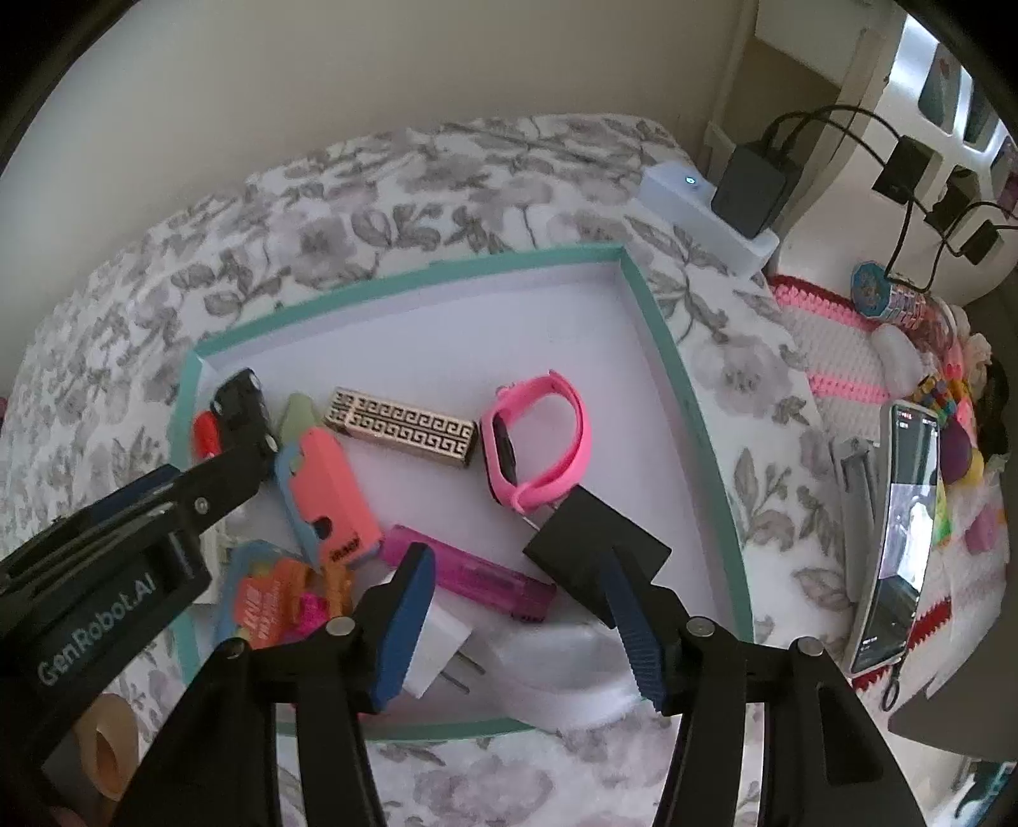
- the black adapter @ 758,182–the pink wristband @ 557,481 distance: 9.2 inches
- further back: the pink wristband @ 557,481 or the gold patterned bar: the gold patterned bar
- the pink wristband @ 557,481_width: 1.8 inches
